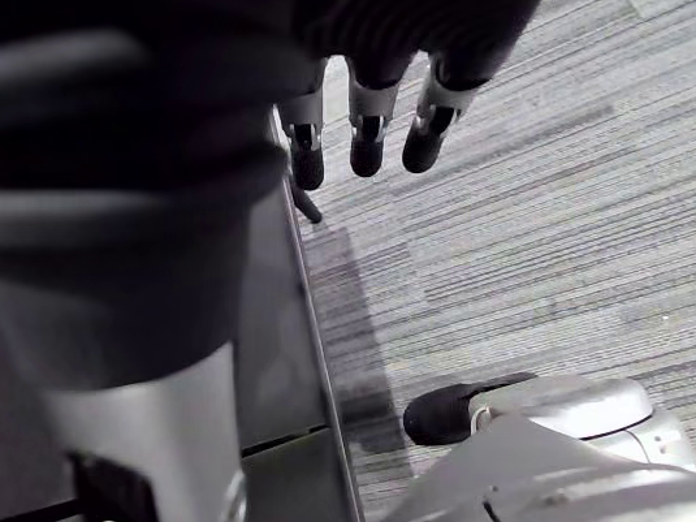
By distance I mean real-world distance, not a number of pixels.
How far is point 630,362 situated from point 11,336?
0.63 metres

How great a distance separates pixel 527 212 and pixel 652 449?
1.320 ft

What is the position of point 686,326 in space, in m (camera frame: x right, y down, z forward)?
(0.416, 0.080, 0.520)

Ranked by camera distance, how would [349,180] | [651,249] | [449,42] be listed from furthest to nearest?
[349,180], [651,249], [449,42]

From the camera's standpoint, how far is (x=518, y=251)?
59.2 centimetres

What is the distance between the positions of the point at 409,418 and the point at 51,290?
56.0 cm

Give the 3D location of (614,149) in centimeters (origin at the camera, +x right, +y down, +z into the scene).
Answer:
(37.7, -15.9, 59.4)

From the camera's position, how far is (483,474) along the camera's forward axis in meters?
0.17

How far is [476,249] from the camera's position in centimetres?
60.8

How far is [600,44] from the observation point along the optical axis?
63.6cm

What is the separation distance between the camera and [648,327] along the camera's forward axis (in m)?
0.53

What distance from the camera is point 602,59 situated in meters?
0.63

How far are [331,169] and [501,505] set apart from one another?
0.64 metres

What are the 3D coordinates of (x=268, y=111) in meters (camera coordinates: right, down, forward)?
(-0.013, -0.024, 0.064)

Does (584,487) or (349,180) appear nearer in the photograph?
(584,487)

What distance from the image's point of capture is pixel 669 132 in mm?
579

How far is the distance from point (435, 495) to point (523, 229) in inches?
20.37

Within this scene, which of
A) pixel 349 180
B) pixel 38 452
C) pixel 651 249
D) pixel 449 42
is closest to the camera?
pixel 449 42

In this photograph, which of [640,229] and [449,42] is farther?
[640,229]

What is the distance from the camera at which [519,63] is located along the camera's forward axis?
667 mm

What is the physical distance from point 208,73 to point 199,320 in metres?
0.04

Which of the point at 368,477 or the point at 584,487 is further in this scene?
the point at 368,477

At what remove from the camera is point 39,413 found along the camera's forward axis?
5.25 inches
